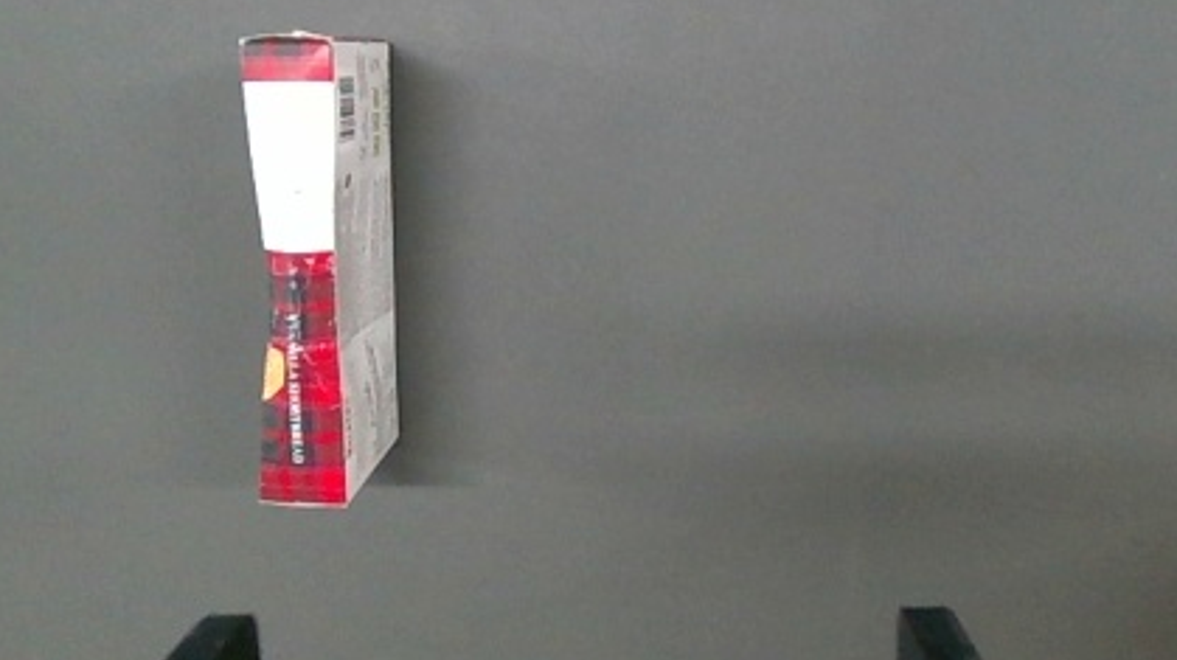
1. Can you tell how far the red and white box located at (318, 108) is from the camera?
43.8 centimetres
